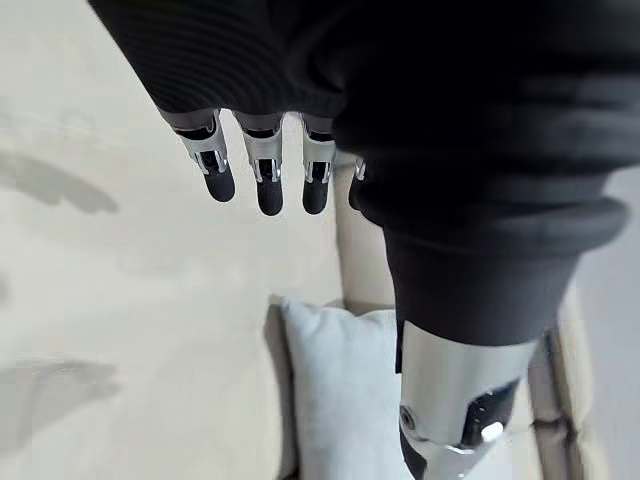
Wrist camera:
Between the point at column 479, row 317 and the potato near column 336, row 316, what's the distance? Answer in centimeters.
I can't spot any potato.
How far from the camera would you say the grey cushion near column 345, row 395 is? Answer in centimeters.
The grey cushion near column 345, row 395 appears at a camera distance of 39.3 cm.
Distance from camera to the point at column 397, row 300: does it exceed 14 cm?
Nope
